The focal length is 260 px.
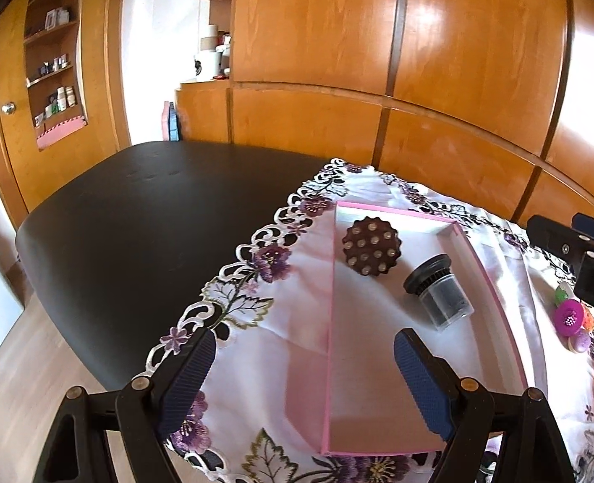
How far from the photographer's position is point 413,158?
20.21 inches

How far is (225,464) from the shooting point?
0.131m

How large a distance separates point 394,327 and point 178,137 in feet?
2.823

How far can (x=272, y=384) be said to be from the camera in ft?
0.594

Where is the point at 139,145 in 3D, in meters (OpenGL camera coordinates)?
(-0.508, 0.318, -0.681)

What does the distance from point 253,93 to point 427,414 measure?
0.668m

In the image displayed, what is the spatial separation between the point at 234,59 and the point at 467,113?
21.64 inches

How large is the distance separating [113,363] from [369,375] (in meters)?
0.238

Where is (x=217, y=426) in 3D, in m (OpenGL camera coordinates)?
(-0.062, -0.138, -0.152)

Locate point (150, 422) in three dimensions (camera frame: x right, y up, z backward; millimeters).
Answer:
(-41, -48, -48)

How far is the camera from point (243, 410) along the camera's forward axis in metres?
0.163

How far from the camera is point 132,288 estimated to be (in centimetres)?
25.4

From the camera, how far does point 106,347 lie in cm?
19.2

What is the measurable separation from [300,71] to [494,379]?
635 millimetres

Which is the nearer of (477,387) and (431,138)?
(477,387)

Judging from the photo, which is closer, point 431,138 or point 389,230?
point 389,230

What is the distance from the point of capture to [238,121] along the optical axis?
620 millimetres

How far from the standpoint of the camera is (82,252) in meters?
0.298

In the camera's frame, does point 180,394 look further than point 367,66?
No

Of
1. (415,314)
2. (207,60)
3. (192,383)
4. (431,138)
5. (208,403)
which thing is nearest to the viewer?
(192,383)

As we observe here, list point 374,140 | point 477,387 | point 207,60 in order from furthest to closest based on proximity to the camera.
point 207,60
point 374,140
point 477,387

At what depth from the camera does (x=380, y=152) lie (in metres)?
0.537

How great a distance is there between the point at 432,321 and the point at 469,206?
13.92 inches
